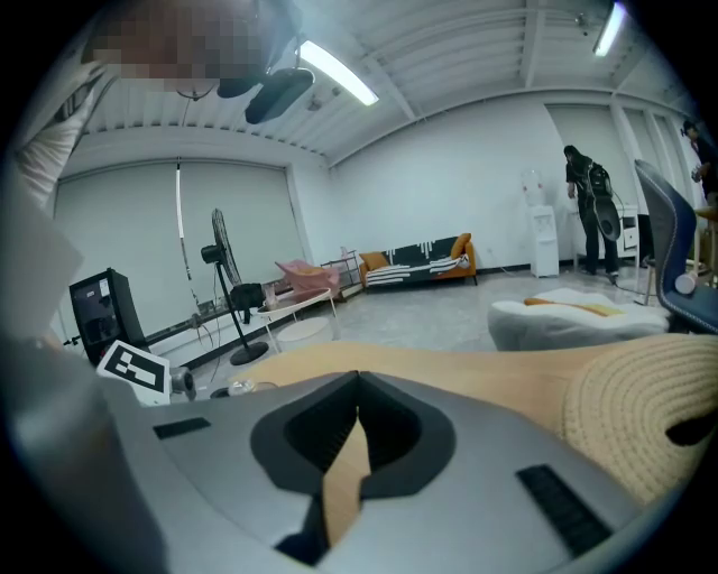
Of the spot at column 385, row 191 and the spot at column 456, row 289, which has the smaller depth?
Answer:
The spot at column 456, row 289.
Find the depth of the spot at column 334, row 174.
Answer:
3.22 m.
Compute the depth of the spot at column 394, row 210 in camera coordinates.
Answer:
2.84 m.
Depth estimate for the spot at column 273, row 281, please.
Answer:
2.41 m.
I'd like the distance from the camera to the spot at column 499, row 178.
Answer:
1.80 m.
Camera-to-spot at column 221, row 296 range?
Answer:
1.80 m.
The spot at column 394, row 210 from the spot at column 499, row 178, distance?
Answer:
1.78 m.
